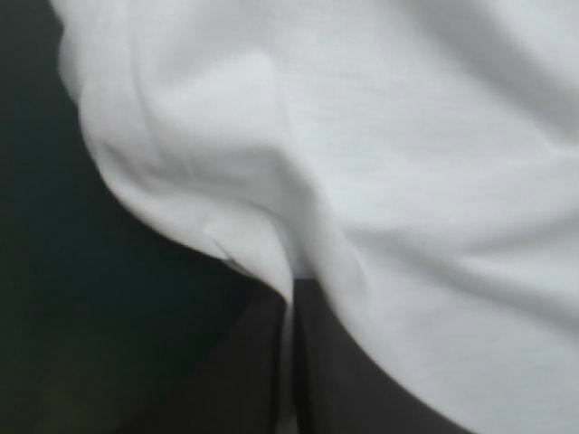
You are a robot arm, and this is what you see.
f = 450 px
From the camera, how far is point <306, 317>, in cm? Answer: 9.4 cm from the camera.
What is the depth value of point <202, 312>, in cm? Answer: Maybe 11.7 cm.
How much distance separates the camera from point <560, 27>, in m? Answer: It's roughly 0.124 m from the lens.
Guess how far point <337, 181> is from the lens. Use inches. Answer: About 4.6 in.
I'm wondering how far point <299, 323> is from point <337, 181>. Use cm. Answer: 4.0 cm or so.
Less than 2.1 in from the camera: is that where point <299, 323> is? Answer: No
